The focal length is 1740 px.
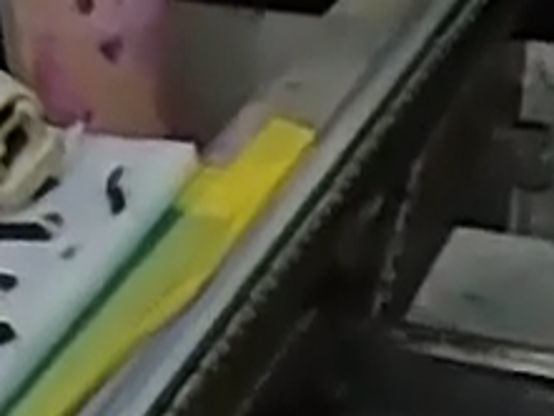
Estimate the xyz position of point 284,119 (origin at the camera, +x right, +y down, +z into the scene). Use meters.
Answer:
(0.003, -0.031, 0.613)

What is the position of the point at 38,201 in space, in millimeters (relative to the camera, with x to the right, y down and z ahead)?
(-78, -2, 562)

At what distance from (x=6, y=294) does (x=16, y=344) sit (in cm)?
2.3

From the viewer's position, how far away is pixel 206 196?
569 millimetres

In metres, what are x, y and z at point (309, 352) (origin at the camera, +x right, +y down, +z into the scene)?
(0.011, 0.051, 0.611)

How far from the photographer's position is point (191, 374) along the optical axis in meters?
0.52

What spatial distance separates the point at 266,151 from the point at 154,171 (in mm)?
47

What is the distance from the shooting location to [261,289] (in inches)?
21.71

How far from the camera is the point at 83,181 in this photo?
0.56 m

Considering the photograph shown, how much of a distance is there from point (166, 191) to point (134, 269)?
3.9cm

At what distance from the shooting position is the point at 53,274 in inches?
20.61

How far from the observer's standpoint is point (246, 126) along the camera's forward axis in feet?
2.01

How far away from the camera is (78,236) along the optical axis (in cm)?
54.1

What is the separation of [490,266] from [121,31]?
7.12 inches

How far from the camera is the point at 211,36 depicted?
0.82m

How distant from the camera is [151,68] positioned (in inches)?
28.45
